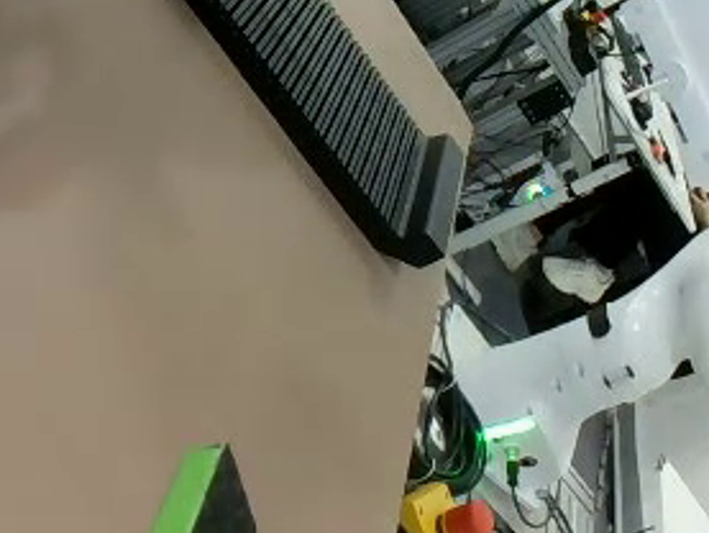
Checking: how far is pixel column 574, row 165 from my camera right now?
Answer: 2.85 m
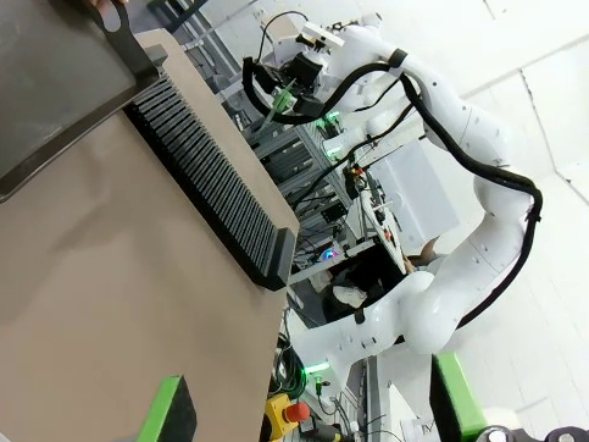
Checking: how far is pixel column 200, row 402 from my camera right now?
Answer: 0.51 m
